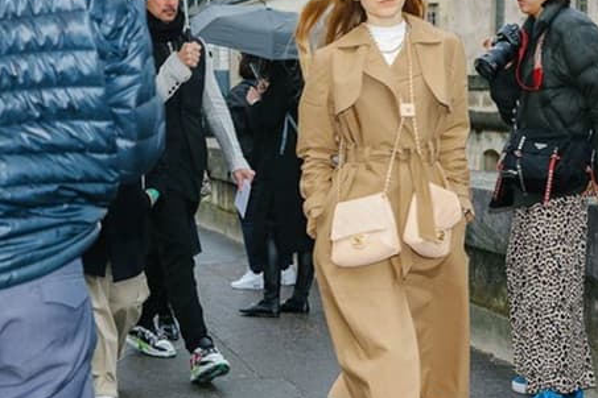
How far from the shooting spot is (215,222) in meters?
14.4

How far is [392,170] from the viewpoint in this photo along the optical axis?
4515 mm

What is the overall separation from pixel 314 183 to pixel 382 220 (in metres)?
0.40

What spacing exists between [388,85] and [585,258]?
6.64 feet

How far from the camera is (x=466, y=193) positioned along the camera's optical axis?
15.3 ft

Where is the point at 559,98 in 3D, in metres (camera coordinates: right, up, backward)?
(1.10, 0.43, -5.86)

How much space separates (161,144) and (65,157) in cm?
34

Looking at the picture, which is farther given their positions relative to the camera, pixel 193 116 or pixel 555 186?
pixel 193 116

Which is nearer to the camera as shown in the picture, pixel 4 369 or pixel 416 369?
pixel 4 369

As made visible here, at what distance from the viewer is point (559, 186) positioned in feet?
19.1

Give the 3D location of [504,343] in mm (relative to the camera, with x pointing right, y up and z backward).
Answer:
(1077, -755, -7197)

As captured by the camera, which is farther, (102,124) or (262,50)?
(262,50)

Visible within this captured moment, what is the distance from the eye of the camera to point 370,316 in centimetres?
438

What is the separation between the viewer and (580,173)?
5.80 metres

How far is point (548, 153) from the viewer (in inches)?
230

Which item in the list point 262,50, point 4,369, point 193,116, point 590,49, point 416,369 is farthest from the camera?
point 262,50

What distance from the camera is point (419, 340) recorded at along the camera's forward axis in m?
4.62

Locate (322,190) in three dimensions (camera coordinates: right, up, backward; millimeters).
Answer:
(80, 29, -4640)

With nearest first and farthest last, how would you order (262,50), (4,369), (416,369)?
(4,369) → (416,369) → (262,50)

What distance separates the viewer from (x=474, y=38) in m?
48.9

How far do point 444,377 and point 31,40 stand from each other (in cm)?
234

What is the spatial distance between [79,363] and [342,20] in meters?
2.25

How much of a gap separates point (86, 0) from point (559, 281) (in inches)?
138
